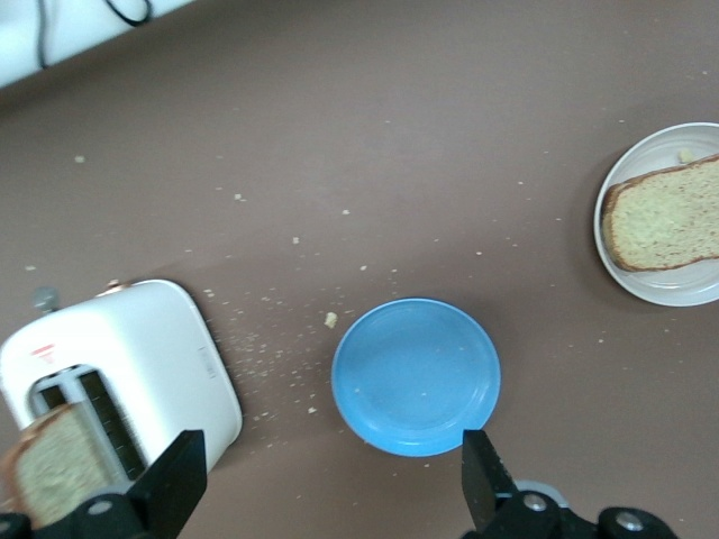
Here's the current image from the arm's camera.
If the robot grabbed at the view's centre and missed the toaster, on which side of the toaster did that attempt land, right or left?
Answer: right
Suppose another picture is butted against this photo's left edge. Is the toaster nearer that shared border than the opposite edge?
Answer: yes
